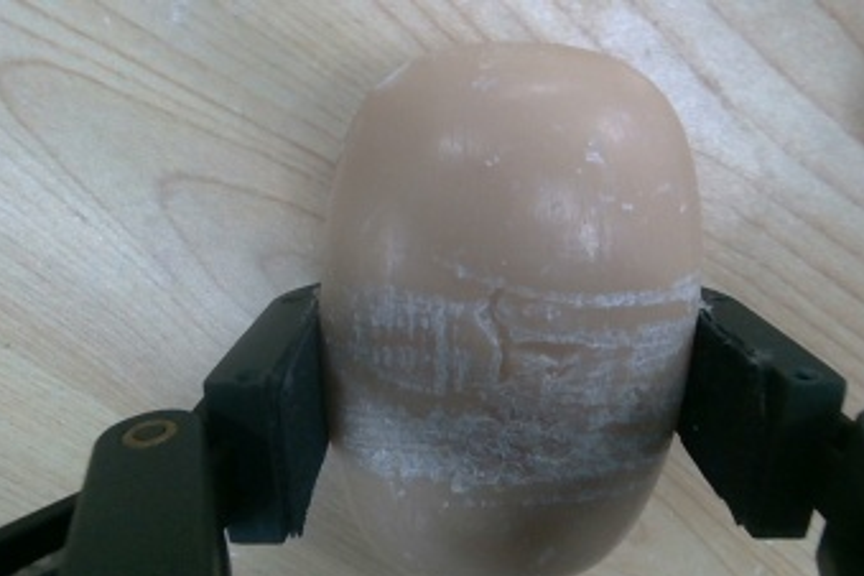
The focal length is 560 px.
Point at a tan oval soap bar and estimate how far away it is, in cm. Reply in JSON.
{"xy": [508, 307], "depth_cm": 6.8}
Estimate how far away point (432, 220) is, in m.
0.068
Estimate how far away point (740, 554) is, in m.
0.131
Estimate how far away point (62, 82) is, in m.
0.091
